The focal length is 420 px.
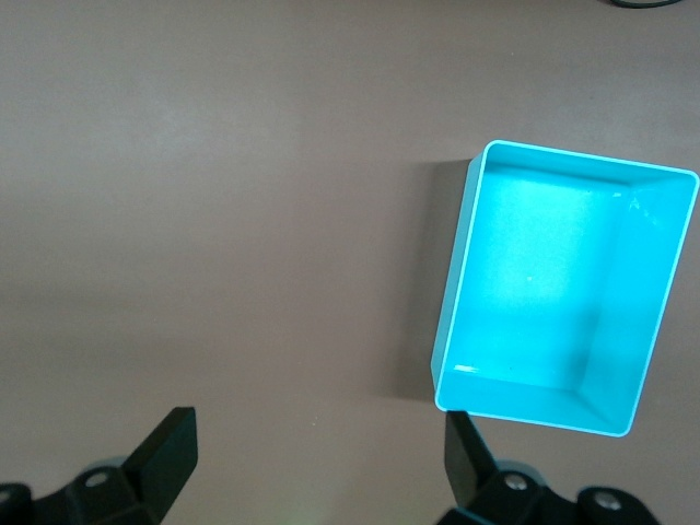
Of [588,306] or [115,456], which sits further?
[115,456]

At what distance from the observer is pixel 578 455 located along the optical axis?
2.033ft

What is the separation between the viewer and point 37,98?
559 mm

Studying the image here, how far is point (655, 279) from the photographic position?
0.487 m

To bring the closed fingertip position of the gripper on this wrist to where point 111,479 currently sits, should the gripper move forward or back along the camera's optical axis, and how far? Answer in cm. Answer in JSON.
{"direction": "back", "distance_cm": 5.8}

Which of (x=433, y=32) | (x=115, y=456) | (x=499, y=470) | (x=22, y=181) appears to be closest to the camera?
(x=499, y=470)

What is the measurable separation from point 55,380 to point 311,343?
0.386 meters

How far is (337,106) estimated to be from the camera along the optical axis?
55.3cm

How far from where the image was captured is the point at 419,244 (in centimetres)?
57.8

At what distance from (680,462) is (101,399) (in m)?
0.861

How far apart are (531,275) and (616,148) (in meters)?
0.199

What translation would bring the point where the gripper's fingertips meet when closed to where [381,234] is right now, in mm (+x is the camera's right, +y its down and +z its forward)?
(50, -100, 413)

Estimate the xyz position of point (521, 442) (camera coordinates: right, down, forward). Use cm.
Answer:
(24.8, 26.2, 61.8)

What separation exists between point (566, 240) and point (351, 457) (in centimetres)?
43.7

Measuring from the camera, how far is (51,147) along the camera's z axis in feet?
1.864

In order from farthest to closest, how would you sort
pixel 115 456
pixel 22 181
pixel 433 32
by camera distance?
pixel 115 456 > pixel 22 181 > pixel 433 32

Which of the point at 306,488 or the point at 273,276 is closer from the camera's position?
the point at 273,276

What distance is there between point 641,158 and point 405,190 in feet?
1.032

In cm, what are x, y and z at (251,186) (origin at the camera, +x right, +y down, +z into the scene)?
(-13.7, -10.5, 57.1)

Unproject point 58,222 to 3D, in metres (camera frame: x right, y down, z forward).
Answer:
(-0.410, -0.058, 0.584)

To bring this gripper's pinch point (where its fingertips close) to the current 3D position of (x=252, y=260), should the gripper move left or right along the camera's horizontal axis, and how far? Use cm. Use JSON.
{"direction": "left", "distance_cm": 12.8}

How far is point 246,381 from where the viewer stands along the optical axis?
614mm

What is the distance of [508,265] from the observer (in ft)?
1.896

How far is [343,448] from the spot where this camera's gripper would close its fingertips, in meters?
0.510

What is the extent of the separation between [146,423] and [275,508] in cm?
23.4

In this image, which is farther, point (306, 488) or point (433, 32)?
point (306, 488)

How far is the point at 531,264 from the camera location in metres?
0.577
